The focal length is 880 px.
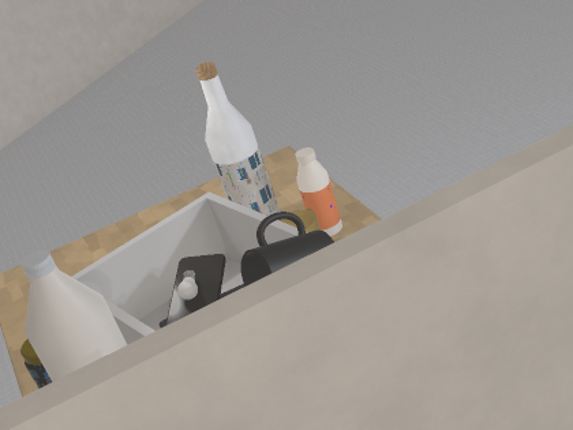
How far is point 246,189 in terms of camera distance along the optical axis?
143.4cm

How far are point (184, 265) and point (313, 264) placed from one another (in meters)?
0.86

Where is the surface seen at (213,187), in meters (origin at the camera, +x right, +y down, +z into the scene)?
(-0.135, -0.051, 1.694)

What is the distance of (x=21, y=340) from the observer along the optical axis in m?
1.43

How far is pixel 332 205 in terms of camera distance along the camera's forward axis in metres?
1.42

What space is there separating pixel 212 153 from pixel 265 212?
131 mm

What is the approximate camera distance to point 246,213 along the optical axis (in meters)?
1.33

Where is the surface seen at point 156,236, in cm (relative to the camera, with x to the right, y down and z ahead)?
(-19.3, 3.3, 136.3)

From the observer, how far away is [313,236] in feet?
3.83

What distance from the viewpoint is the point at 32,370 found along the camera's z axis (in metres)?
1.16

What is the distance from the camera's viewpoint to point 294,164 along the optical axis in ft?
5.53

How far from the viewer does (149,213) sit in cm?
167.4

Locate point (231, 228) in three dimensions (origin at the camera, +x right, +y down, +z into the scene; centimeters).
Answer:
(-8.4, 2.1, 139.2)

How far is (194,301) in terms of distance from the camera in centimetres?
127.0
